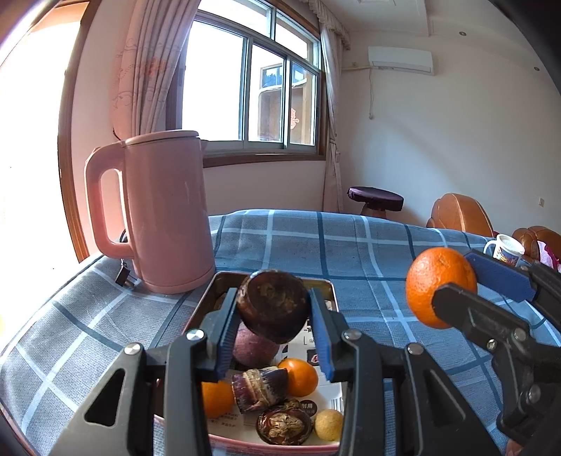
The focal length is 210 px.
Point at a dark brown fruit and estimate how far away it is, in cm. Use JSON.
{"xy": [273, 300], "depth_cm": 10.3}
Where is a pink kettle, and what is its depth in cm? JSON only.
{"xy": [158, 167], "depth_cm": 23.0}
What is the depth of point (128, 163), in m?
0.217
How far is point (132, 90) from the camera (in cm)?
56.8
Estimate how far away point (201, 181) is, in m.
0.296
